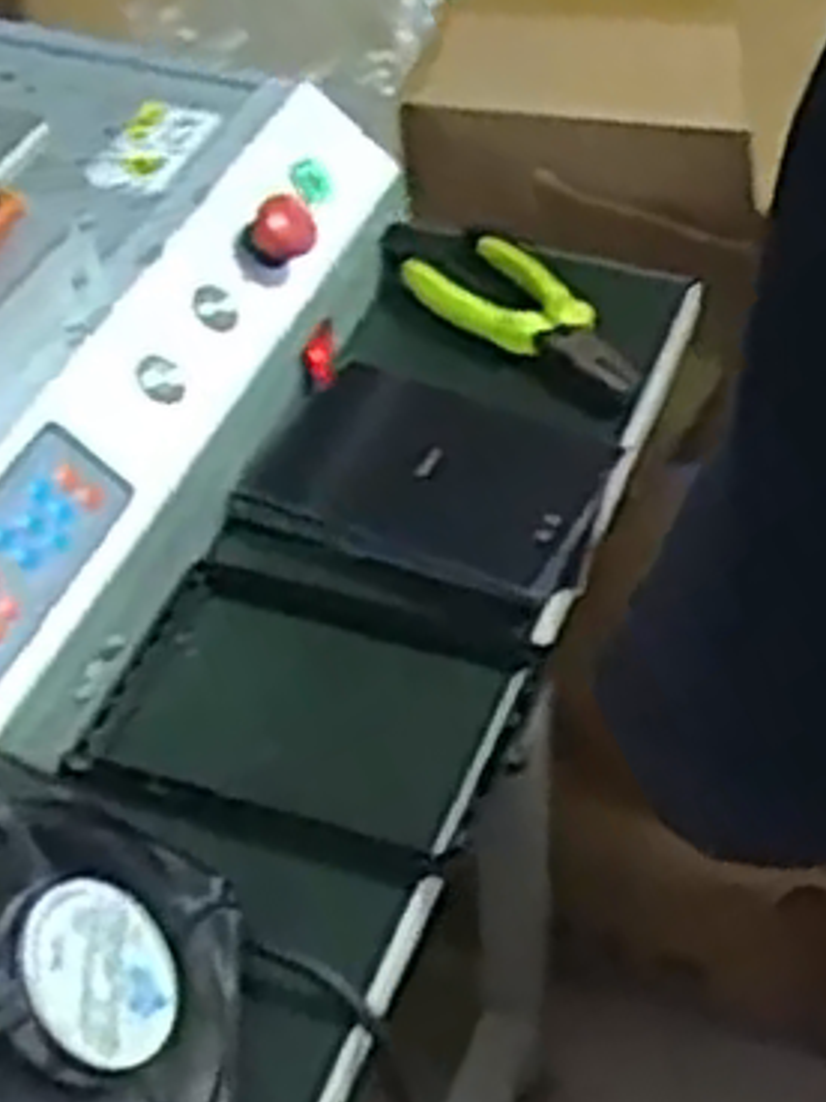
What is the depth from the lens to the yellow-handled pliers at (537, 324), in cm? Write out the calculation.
Opposite edges: (401, 258), (640, 378)
Actual span across the line of sight ≈ 13.6 cm
Apparent span = √((640 − 401)² + (378 − 258)²) = 267 px
Focal length ≈ 1770 px
Depth = focal length × actual span / apparent span = 1770 × 13.6 / 267 = 90.2 cm
